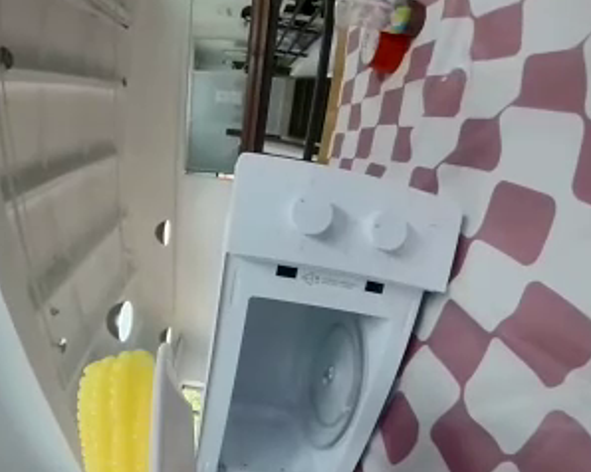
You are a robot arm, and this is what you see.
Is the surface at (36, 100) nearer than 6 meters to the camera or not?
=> yes
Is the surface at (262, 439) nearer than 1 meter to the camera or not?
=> yes
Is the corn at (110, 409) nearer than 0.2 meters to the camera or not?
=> yes
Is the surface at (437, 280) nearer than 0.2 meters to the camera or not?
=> no
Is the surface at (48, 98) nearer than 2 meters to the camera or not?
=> no
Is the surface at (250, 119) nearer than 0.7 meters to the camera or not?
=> no
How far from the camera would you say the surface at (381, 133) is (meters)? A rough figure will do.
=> ~0.62 meters
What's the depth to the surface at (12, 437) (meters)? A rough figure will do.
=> ~1.33 meters
